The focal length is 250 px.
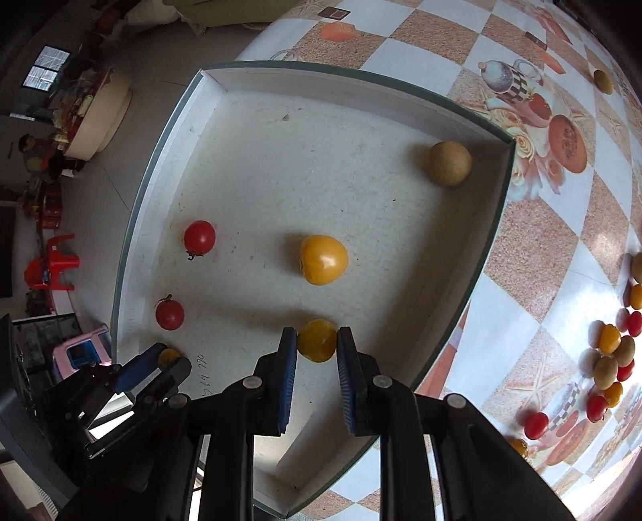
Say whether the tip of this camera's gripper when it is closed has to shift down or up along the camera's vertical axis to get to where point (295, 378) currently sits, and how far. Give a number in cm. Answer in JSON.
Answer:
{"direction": "down", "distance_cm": 2.8}

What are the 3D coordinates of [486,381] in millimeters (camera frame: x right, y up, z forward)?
(102, -65, 111)

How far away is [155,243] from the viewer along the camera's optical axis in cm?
17.2

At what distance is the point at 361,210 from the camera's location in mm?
127

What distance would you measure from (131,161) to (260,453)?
1.597 m

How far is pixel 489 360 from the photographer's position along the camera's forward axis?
0.111 m

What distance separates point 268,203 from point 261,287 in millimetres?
50

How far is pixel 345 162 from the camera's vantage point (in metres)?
0.128

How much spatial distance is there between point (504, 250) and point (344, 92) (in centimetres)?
12.7

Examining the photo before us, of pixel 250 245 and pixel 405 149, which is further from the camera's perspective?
pixel 250 245

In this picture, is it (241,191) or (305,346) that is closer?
(305,346)

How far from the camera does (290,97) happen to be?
0.135 m

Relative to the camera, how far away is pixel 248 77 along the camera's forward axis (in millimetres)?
124

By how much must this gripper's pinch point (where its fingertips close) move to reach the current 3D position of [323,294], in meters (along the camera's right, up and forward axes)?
(0.003, 0.025, 0.005)

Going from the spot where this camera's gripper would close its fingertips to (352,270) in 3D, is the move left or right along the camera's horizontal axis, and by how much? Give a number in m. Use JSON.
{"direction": "right", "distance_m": 0.018}

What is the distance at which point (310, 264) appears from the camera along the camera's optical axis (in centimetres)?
11.2

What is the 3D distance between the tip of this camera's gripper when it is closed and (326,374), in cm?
2.4

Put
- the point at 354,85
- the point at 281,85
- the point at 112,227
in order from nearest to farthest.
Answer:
the point at 354,85 → the point at 281,85 → the point at 112,227

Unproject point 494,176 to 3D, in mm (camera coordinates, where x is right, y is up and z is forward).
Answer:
(90, 49, 93)

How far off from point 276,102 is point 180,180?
95mm

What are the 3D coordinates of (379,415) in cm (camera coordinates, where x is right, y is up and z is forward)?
(2.1, -4.6, 6.8)

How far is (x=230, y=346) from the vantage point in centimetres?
15.2

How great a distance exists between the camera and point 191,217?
16.0 centimetres

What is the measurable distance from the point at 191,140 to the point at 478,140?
7.58 inches

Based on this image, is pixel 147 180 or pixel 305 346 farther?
pixel 147 180

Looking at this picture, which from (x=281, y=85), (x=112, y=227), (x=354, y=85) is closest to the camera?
(x=354, y=85)

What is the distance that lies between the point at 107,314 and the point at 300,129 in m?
1.776
